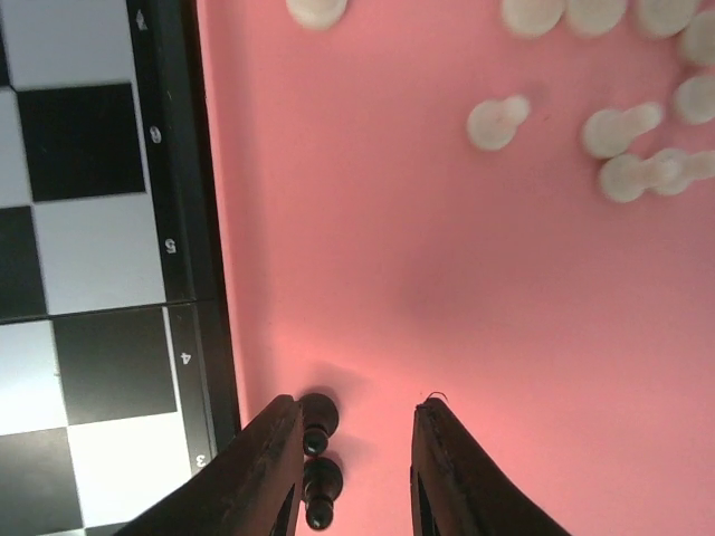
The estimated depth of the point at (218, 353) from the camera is 130 millimeters.
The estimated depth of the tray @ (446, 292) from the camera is 147 millimeters.
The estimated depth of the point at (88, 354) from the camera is 126 millimeters.
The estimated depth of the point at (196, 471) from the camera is 131 millimeters.
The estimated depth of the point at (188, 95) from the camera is 126 millimeters.
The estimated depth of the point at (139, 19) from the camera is 122 millimeters.
